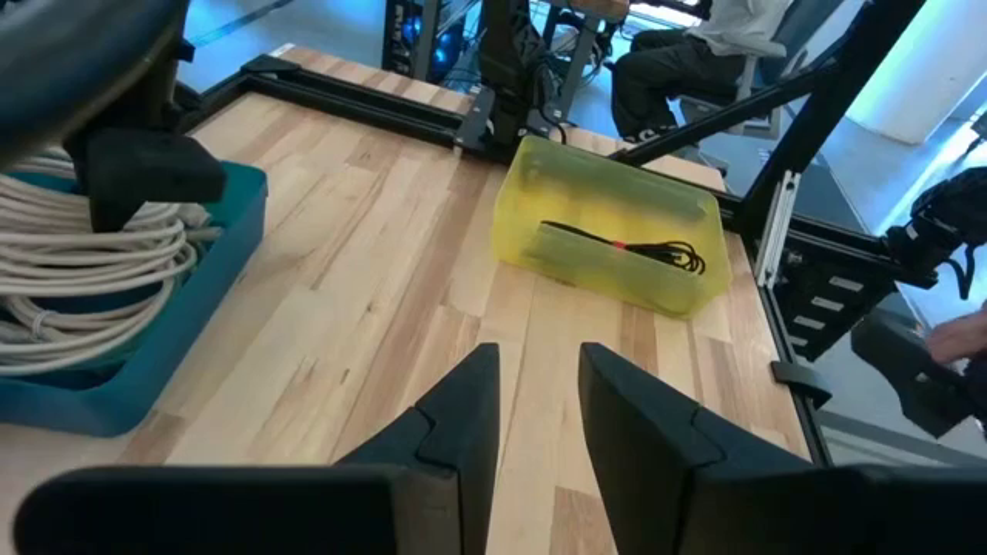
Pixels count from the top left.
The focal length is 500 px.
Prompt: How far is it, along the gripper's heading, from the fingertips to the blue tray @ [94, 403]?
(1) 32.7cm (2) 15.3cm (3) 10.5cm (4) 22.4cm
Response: 2

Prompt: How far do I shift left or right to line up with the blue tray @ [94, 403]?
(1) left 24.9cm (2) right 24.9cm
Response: 1

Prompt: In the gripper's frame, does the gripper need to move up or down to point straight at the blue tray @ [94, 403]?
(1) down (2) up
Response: 1

